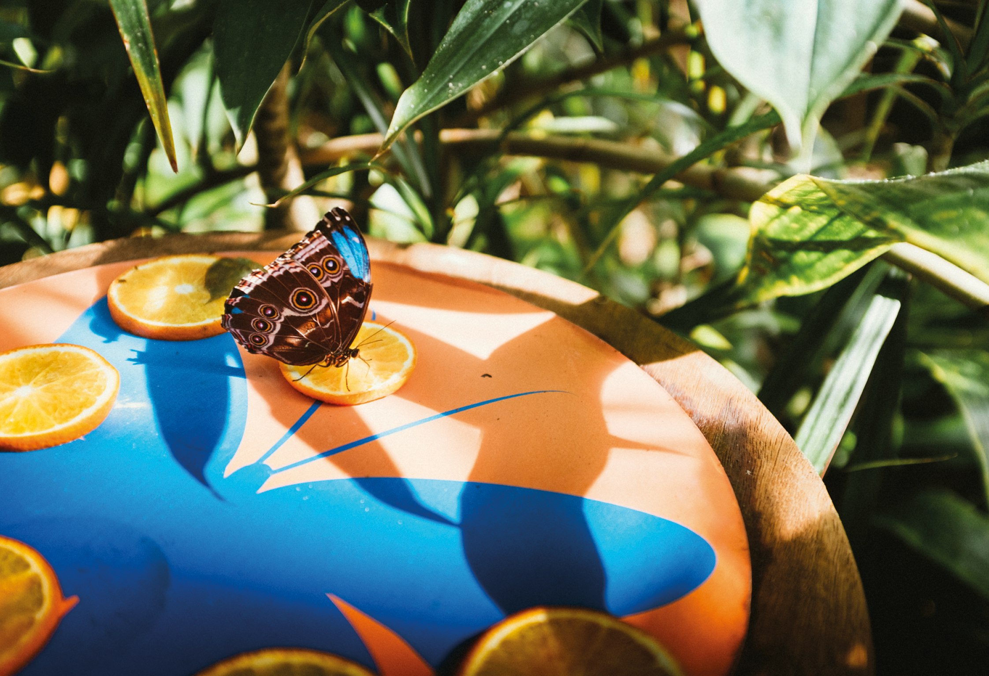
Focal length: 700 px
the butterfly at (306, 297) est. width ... 7.6 cm
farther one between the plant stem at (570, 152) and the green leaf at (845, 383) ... the plant stem
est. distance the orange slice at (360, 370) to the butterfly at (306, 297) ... 4.6 cm
